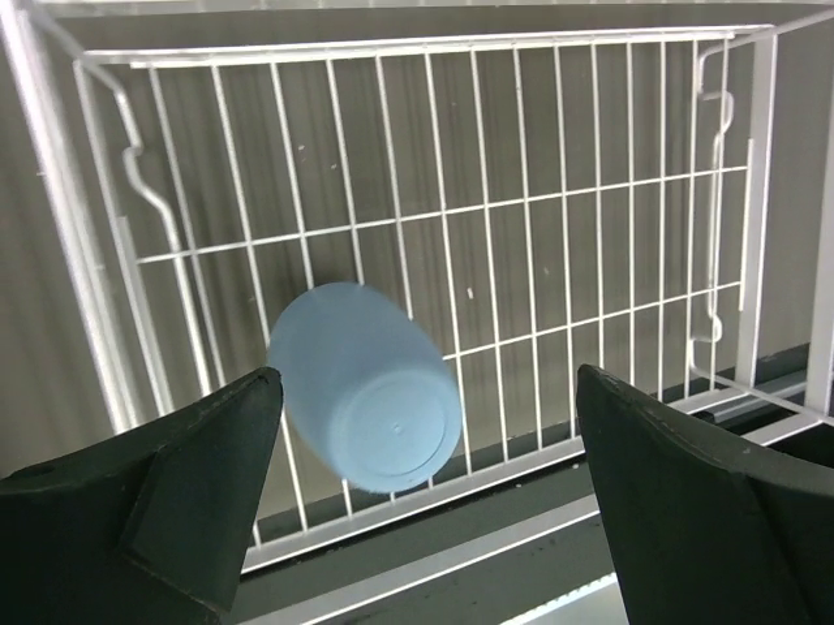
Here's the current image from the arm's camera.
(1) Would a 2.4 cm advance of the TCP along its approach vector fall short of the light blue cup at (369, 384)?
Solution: No.
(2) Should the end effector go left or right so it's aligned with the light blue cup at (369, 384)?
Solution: It's left for the light blue cup at (369, 384).
